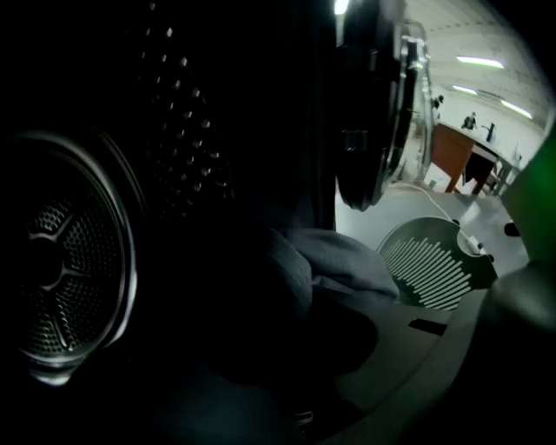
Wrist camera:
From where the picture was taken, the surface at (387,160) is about 12.7 centimeters away.
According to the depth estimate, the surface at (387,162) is 13.1 centimeters from the camera.
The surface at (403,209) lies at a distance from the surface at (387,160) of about 64.6 centimeters.
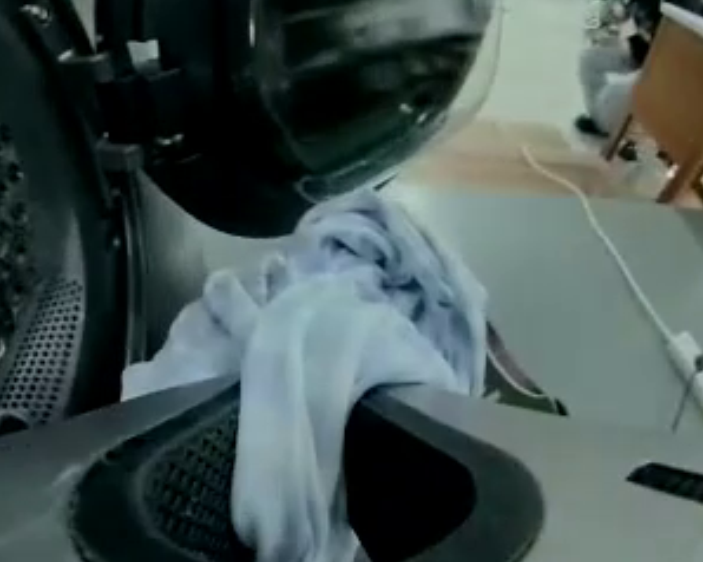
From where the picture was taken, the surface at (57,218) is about 19.8 centimeters away.
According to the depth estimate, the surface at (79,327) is 23.2 centimeters from the camera.
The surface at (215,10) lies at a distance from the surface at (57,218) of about 18.2 centimeters.
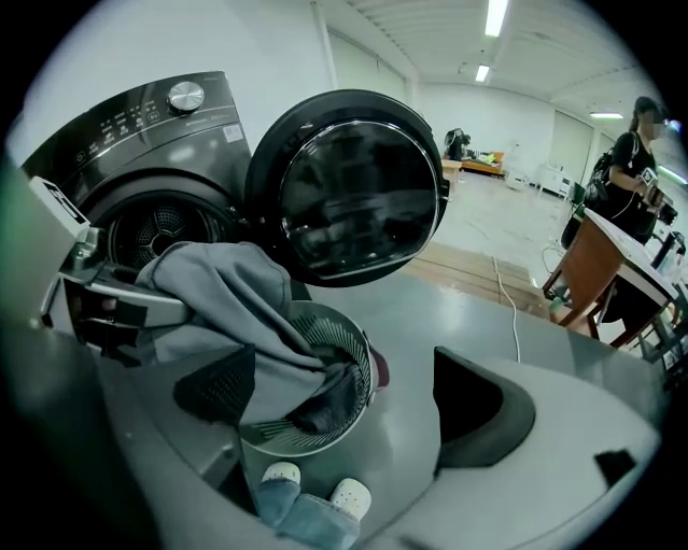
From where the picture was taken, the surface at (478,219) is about 170.1 centimeters away.
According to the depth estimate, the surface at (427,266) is 96.2 centimeters from the camera.
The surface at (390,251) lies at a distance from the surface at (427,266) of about 72.4 centimeters.
